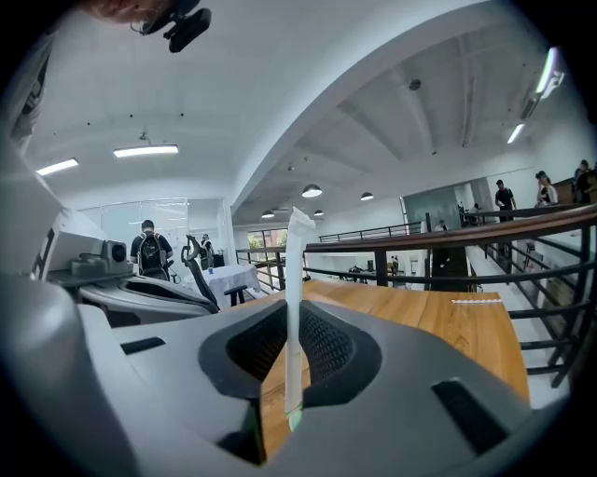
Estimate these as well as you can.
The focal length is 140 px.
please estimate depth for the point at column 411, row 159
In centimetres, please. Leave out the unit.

432.8

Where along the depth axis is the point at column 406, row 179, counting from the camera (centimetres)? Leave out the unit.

469.7

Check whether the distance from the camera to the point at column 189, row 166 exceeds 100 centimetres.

yes

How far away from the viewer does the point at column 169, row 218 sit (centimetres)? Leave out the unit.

267.2

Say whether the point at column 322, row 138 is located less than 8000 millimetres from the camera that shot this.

yes

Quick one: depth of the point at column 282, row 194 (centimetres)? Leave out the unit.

655.1

